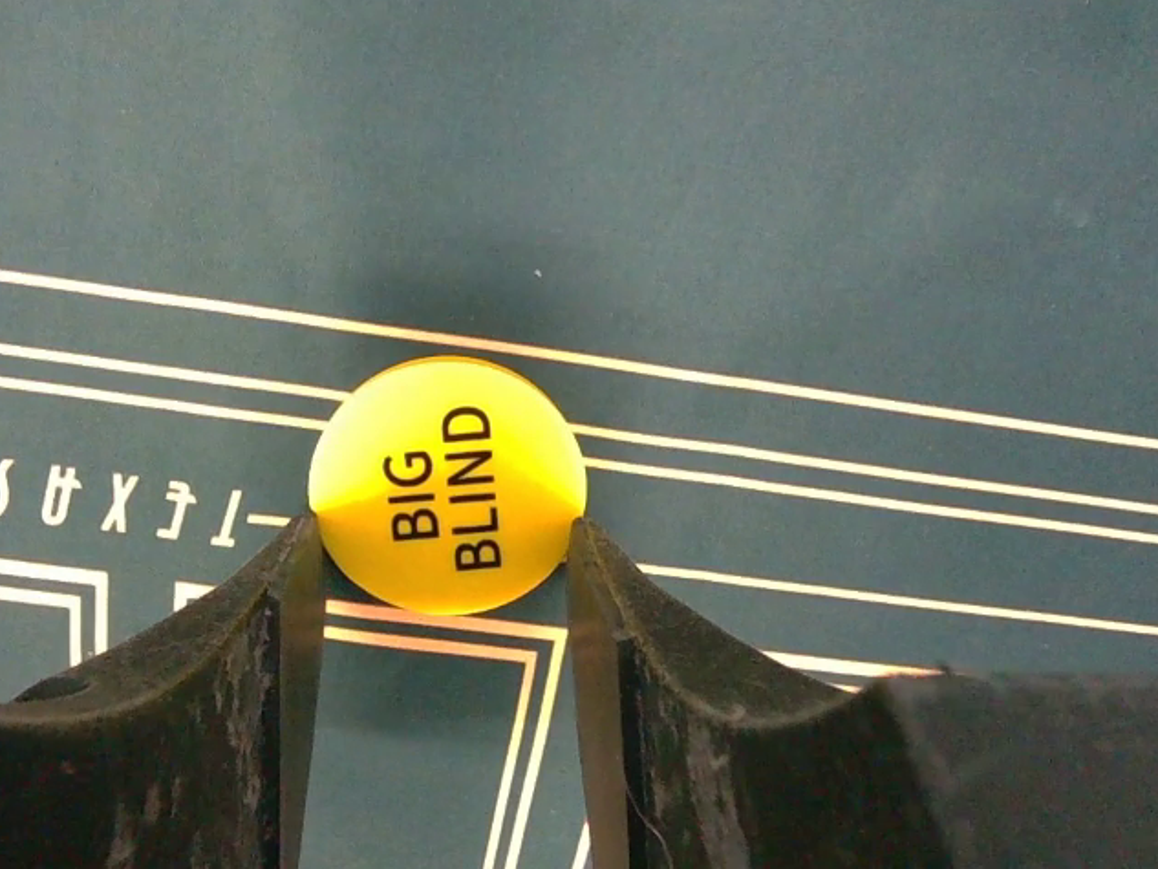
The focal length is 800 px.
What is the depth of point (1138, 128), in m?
0.13
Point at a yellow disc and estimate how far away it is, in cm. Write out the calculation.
Location: (447, 465)
Edge pixels: (310, 485), (584, 485)
Size in pixels = 584 − 310 = 274 px
Real size ≈ 4.8 cm
Distance from the camera = focal length × real size / size in pixels = 800 × 4.8 / 274 = 14.0 cm
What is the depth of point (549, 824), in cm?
17.9
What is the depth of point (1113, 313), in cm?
14.1
